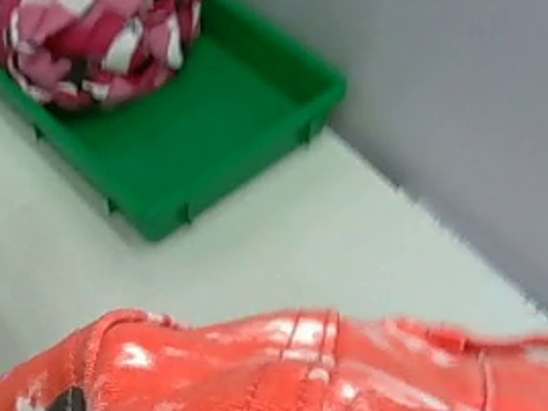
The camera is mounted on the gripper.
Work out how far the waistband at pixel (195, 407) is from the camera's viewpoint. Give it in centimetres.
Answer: 11.6
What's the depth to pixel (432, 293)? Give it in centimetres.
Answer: 71.7
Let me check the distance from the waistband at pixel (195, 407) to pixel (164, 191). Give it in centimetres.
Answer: 65.6
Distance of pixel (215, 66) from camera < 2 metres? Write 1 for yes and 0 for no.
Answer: 1
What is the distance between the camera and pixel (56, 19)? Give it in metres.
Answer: 0.765
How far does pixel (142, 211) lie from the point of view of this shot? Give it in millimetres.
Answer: 689
